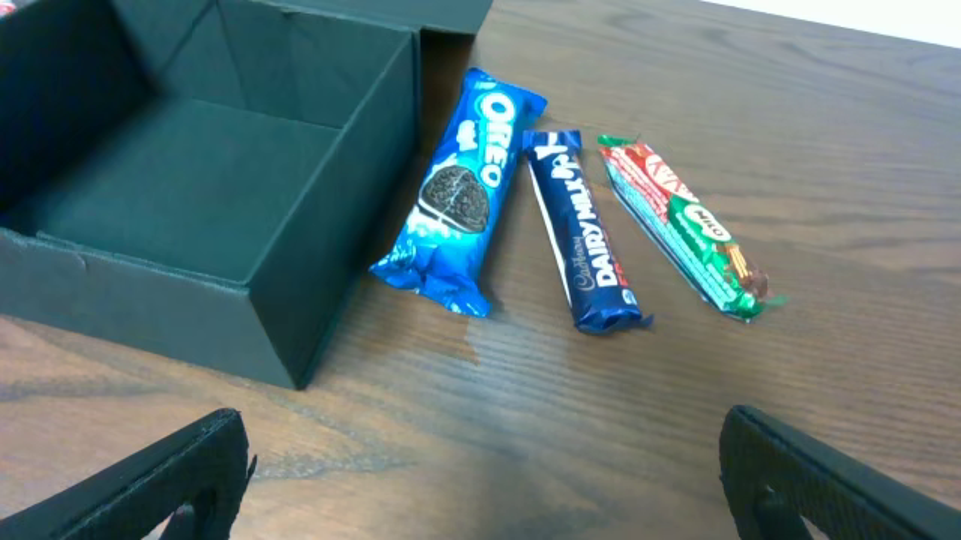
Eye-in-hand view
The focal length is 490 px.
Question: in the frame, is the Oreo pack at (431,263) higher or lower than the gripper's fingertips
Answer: higher

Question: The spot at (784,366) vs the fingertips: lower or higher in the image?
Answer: higher

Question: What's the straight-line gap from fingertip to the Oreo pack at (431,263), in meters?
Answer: 0.132

